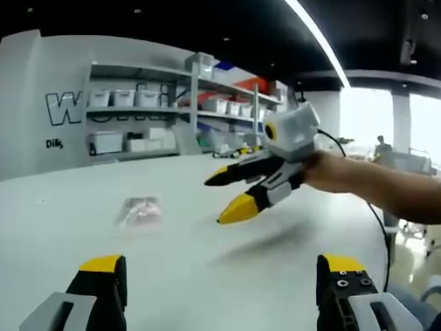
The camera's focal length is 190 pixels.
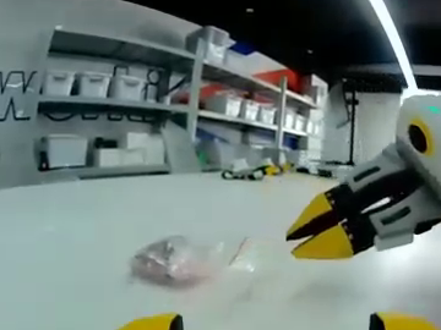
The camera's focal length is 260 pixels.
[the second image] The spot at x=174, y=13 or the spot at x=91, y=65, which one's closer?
The spot at x=91, y=65
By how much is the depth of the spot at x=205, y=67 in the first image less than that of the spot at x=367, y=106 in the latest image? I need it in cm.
176.4 cm
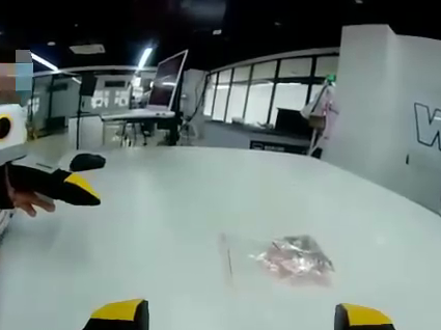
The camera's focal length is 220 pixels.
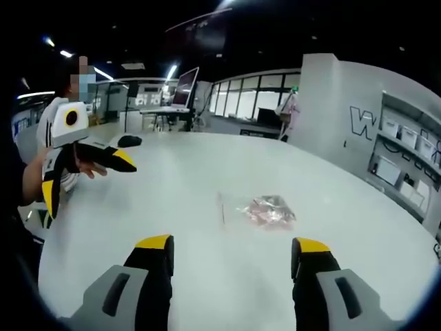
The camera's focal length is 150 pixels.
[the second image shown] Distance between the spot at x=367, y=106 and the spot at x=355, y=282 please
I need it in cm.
514.6 cm
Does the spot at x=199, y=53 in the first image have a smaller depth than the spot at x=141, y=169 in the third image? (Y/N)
N
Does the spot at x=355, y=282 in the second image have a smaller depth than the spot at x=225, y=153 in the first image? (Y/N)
Y
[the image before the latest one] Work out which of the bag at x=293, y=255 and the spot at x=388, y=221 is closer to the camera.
The bag at x=293, y=255
